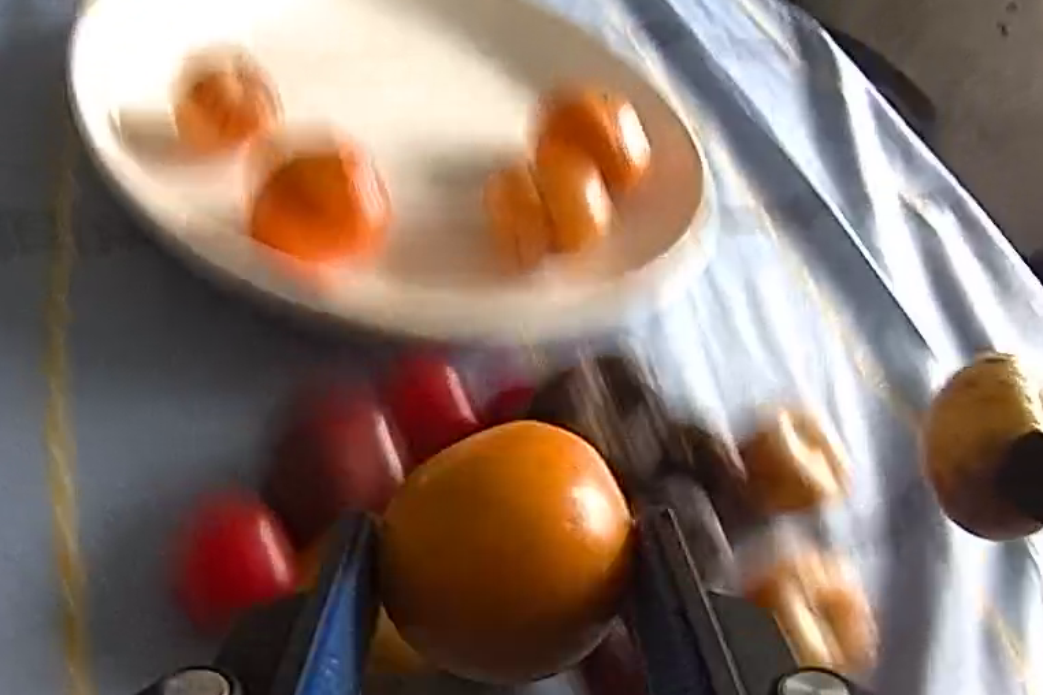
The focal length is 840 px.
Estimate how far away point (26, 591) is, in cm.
17.6
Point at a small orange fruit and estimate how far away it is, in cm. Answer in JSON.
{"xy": [503, 546], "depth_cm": 11.1}
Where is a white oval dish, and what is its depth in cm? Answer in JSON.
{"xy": [412, 58], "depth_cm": 38.3}
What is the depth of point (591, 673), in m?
0.187
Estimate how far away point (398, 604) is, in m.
0.116
